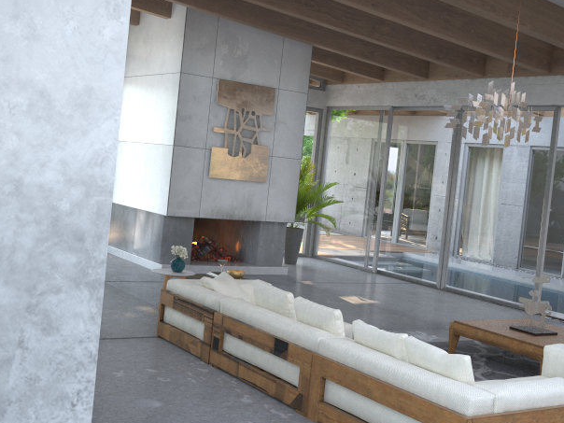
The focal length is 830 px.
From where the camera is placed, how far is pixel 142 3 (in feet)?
36.5

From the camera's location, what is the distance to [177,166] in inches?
438

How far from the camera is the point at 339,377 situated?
199 inches

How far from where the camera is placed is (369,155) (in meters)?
13.8

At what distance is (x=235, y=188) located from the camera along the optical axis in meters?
11.6

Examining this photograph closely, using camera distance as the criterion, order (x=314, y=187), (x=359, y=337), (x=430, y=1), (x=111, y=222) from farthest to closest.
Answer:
(x=314, y=187)
(x=111, y=222)
(x=430, y=1)
(x=359, y=337)

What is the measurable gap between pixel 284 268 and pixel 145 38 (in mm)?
3902

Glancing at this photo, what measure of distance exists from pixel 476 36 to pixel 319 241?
5927 mm

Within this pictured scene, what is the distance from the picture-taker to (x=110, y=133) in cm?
208

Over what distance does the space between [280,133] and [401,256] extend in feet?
9.49

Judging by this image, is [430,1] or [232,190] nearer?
[430,1]

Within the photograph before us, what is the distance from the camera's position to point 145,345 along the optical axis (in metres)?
6.94

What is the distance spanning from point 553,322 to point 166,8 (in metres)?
6.55

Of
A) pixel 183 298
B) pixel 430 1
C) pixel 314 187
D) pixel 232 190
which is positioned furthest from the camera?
pixel 314 187

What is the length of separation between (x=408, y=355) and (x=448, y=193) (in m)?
7.68

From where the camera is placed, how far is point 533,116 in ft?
35.9

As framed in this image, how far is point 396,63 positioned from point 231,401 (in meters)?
7.75

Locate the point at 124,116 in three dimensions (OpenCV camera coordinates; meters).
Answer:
(-2.36, -1.43, 12.56)

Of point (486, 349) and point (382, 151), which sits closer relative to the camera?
point (486, 349)

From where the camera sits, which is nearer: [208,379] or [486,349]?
[208,379]

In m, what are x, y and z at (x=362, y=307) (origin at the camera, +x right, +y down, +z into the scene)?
(0.97, 1.15, 9.90)

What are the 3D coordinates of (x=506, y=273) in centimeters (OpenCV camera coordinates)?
(308, 85, 1122)

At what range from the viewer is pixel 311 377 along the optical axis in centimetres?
531
